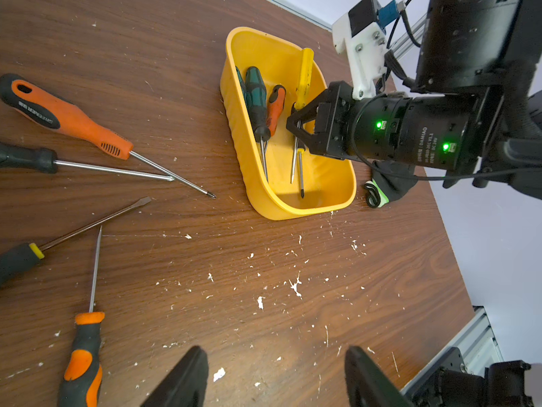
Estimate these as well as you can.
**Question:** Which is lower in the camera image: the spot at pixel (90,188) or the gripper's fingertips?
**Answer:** The gripper's fingertips.

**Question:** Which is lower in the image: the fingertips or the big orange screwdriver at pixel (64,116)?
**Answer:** The fingertips.

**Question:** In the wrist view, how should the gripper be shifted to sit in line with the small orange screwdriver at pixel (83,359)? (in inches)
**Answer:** Left: 5.9 inches; down: 3.3 inches.

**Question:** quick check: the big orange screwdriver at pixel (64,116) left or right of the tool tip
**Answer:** Left.

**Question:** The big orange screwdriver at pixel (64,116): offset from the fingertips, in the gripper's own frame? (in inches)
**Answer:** Left: 7.5 inches; up: 2.9 inches; forward: 6.4 inches.

